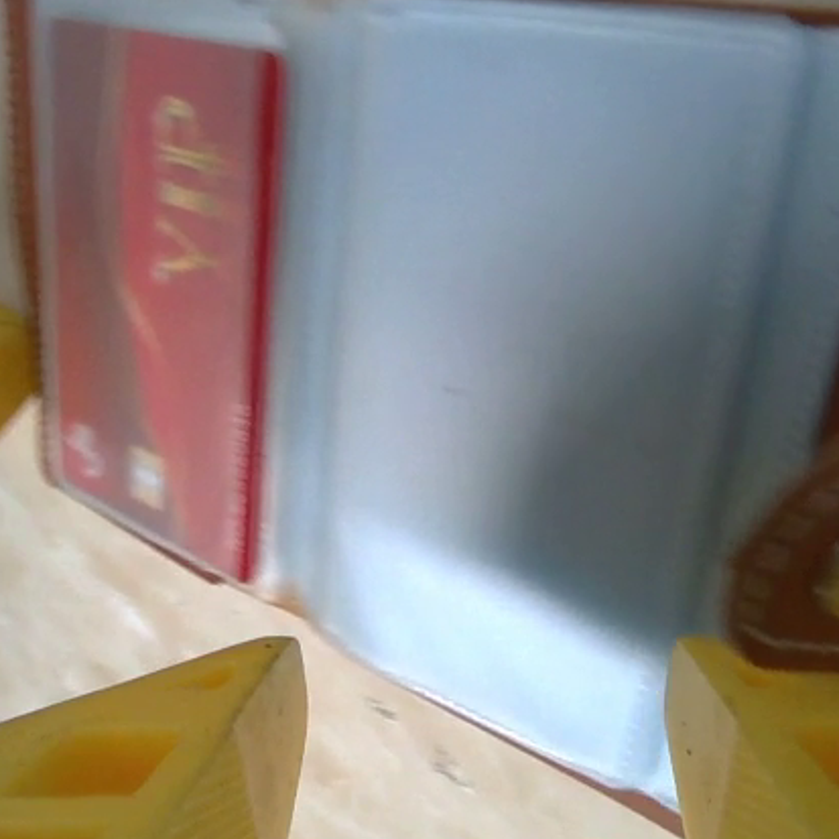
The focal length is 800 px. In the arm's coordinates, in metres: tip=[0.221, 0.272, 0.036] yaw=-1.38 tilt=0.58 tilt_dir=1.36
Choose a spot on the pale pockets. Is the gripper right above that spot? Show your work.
Pale pockets: at (543, 326)
Where the gripper would land: (540, 623)
Gap right in the image ≈ 0.000 m
Gap up in the image ≈ 0.040 m
Image right, in the arm's axes = (cos(yaw), sin(yaw)) = (cos(-1.38), sin(-1.38)) = (0.190, -0.982)
Image up, in the arm's axes = (-sin(yaw), cos(yaw)) = (0.982, 0.190)
Move = gap right × image right + gap up × image up = 0.000 × (0.190, -0.982) + 0.040 × (0.982, 0.190) = (0.039, 0.008) m
Target = tip + move = (0.221, 0.272) + (0.039, 0.008) = (0.260, 0.280) m
Length of the move = √(0.039² + 0.008²) = 0.040 m
Lined up (within 0.02 m)? 0.040 ≥ 0.02, so no
